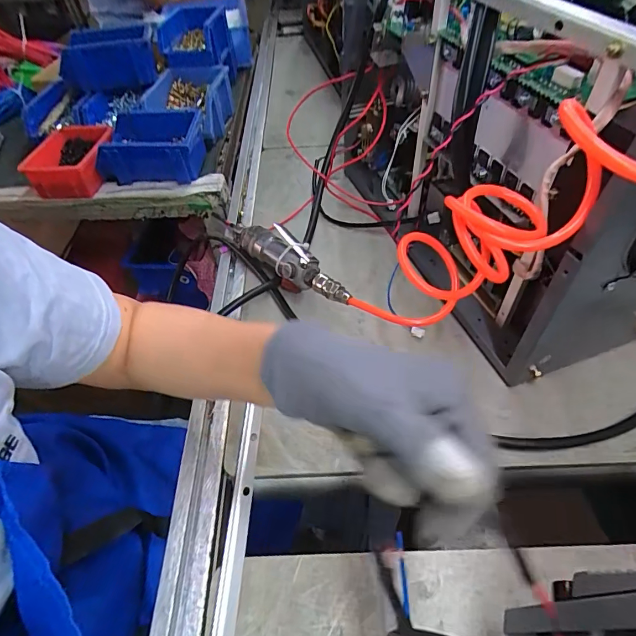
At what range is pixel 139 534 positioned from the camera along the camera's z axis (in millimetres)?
413

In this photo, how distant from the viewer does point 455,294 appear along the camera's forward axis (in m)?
0.388

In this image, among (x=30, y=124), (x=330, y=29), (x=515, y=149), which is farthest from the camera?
(x=330, y=29)

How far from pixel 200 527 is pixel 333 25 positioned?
42.11 inches

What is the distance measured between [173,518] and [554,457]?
357 millimetres

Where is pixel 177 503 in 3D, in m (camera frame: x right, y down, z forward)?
(-0.130, 0.171, 0.390)

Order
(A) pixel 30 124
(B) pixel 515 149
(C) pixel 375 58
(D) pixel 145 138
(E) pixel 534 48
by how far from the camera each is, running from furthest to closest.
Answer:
1. (A) pixel 30 124
2. (D) pixel 145 138
3. (C) pixel 375 58
4. (B) pixel 515 149
5. (E) pixel 534 48

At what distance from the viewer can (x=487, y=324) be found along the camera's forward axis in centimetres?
49.9

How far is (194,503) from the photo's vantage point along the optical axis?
0.391 meters

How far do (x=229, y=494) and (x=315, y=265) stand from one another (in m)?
0.265

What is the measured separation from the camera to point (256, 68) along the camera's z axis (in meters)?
1.049

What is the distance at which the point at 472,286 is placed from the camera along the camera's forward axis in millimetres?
379

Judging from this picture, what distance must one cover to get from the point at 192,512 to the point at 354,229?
42.6 centimetres

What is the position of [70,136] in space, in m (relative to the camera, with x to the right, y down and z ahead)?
(-0.431, -0.315, 0.735)

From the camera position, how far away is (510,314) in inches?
18.57

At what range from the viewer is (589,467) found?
40.0 cm

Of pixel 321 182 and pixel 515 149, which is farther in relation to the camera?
pixel 321 182

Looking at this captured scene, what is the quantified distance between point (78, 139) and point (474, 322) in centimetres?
71.0

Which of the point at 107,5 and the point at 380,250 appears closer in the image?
the point at 380,250

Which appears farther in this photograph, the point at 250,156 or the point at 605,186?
the point at 250,156

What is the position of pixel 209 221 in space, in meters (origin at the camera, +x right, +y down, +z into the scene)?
(-0.176, -0.156, 0.682)

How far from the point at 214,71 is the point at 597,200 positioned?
73.6 centimetres

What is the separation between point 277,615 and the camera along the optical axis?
329 millimetres
